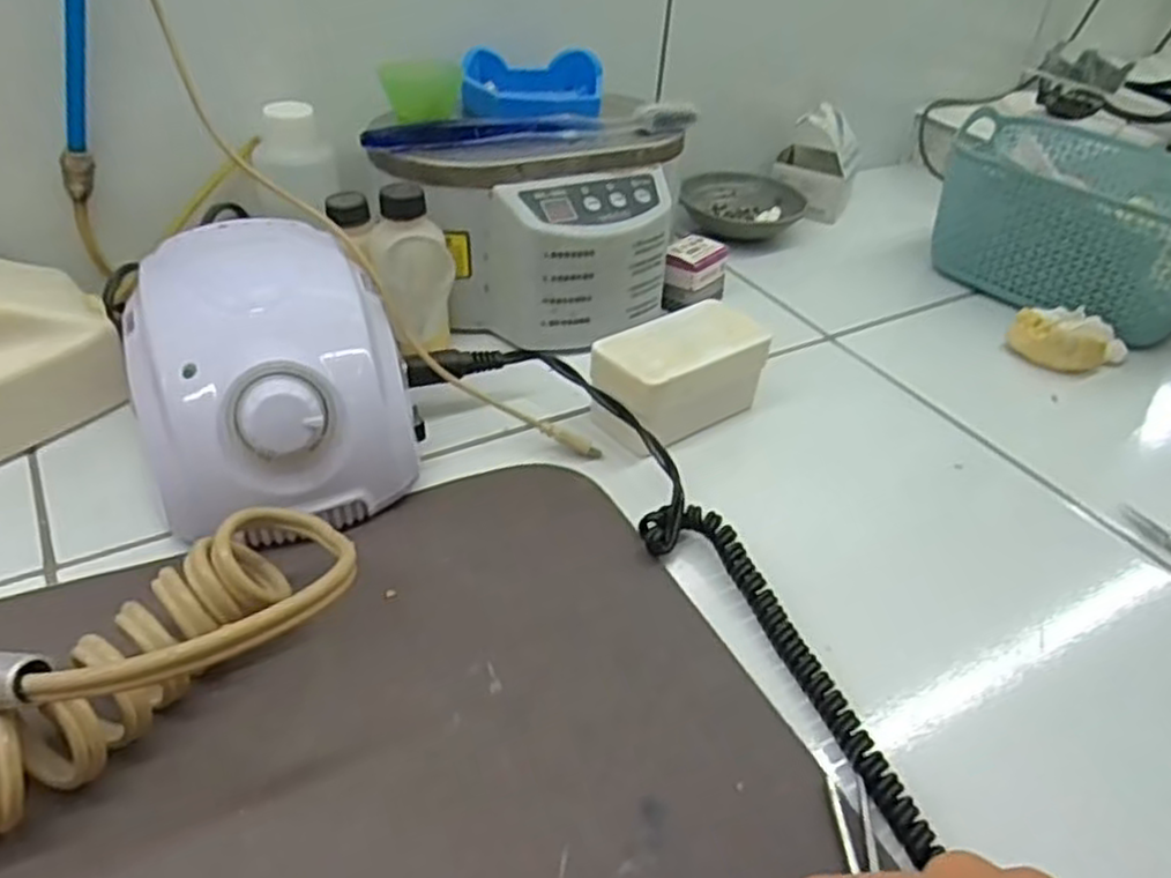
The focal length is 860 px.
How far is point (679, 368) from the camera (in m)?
0.39
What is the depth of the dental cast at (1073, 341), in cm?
49.4
